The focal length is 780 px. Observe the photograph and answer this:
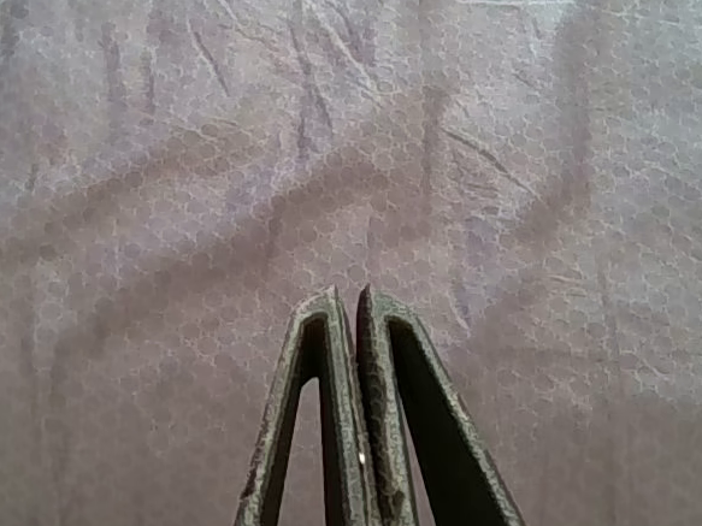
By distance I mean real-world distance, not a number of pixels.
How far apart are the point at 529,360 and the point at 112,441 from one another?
6.20 inches

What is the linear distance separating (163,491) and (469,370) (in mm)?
121

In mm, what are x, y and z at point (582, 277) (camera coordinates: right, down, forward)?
(91, 6, 318)

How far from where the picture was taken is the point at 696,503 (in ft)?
0.916

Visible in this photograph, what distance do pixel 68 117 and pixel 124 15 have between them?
0.068 meters

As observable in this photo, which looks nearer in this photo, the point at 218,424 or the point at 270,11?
the point at 218,424

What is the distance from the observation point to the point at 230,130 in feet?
1.119

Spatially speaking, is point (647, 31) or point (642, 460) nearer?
point (642, 460)

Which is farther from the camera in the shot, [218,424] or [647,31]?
[647,31]

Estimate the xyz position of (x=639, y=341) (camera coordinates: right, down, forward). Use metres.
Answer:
(0.110, 0.030, 0.304)

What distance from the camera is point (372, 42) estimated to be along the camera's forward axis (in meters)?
0.377

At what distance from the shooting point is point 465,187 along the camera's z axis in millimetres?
336

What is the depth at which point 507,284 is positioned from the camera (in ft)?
1.026

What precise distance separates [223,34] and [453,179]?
0.131 m

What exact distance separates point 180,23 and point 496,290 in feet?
0.646

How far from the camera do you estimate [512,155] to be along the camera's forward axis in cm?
34.7

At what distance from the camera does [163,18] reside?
0.374 meters

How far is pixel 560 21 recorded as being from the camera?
39.5 cm

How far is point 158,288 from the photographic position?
0.299 metres

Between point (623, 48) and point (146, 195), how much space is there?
0.777 ft

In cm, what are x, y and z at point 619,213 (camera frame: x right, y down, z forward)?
(11.1, -2.0, 33.7)
